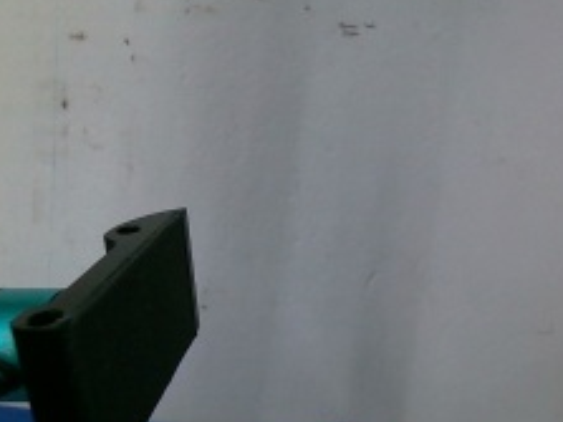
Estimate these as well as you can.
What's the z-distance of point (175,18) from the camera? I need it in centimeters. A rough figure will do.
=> 27
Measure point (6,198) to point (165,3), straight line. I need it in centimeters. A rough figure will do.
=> 12
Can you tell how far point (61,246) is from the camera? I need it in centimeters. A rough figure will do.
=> 28
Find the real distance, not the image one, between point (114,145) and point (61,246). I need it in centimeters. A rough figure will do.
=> 6
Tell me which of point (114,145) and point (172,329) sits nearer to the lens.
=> point (172,329)
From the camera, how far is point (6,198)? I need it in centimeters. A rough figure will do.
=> 29
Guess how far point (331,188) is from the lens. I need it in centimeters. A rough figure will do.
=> 26
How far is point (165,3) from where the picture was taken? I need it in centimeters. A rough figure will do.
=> 27
